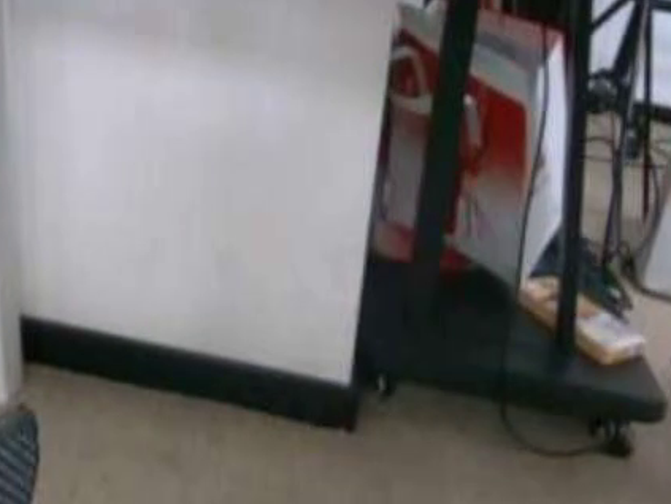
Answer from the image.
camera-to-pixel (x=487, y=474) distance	97 cm
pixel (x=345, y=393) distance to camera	98 cm
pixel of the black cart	(x=495, y=343)
